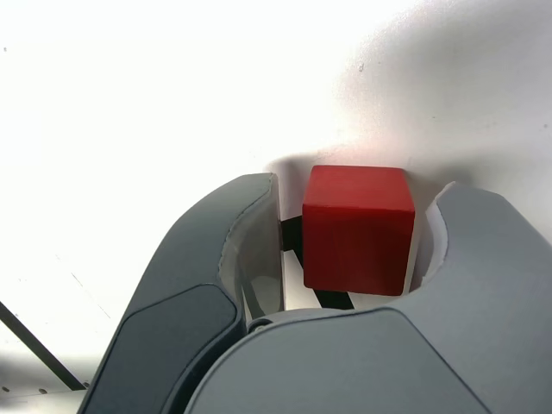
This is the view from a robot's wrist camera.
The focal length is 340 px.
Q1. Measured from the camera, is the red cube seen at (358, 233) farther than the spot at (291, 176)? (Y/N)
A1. N

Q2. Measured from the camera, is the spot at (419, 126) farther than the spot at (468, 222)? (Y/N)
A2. Y

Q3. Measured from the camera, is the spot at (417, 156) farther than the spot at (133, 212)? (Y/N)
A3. N

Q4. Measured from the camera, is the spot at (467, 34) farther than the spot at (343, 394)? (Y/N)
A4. Y

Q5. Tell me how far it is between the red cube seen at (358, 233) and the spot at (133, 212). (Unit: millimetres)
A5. About 134 millimeters, straight-line.

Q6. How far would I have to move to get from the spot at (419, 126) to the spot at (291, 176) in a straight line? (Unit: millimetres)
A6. My estimate is 60 millimeters.

